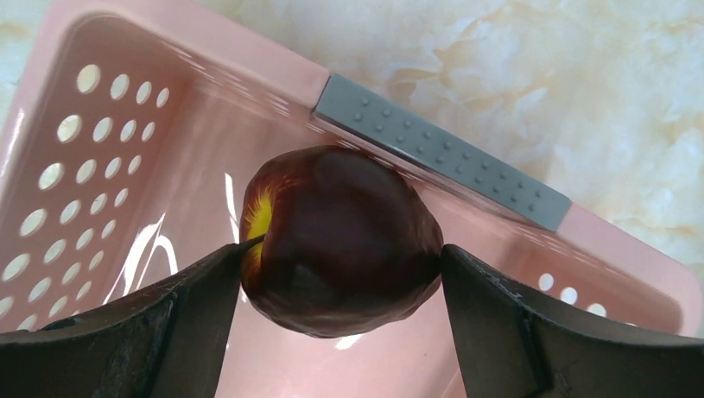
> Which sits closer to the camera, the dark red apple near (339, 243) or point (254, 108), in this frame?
I'd say the dark red apple near (339, 243).
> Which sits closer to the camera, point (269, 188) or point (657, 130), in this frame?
I'd say point (269, 188).
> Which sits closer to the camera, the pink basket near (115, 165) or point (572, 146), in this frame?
I'd say the pink basket near (115, 165).
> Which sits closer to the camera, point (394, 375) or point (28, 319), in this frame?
I'd say point (28, 319).
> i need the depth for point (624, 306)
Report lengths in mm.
143 mm or so.
